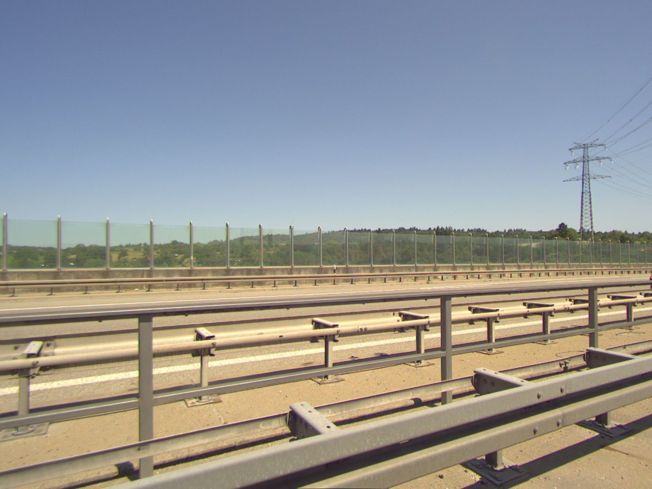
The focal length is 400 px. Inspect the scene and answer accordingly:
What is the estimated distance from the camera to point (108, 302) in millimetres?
14734

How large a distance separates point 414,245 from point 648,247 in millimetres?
37870

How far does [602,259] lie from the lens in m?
42.7

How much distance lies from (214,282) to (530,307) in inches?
760

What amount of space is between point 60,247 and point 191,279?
607cm

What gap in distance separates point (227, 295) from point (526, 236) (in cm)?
3040

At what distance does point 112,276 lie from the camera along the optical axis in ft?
63.8

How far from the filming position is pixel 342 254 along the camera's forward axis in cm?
2731

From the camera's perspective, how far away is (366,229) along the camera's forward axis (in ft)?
92.9

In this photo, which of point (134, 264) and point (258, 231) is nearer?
point (134, 264)

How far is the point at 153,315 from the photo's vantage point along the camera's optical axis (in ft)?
35.0

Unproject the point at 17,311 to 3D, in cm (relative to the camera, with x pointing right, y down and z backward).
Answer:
(-889, 187, -1194)

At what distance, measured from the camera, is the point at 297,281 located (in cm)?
2491

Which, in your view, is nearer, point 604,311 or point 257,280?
point 604,311

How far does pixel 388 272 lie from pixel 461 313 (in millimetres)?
22092

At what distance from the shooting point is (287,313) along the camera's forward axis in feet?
35.0

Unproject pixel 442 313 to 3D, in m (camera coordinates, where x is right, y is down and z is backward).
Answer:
(1.66, 0.94, -5.66)

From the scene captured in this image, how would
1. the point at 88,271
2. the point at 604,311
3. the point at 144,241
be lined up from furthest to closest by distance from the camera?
the point at 144,241
the point at 88,271
the point at 604,311

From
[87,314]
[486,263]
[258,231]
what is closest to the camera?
[87,314]

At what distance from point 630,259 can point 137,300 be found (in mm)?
52464

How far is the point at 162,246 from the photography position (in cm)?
2170

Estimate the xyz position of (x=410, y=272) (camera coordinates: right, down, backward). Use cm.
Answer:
(601, 189, -2824)

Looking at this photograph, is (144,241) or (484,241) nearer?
(144,241)
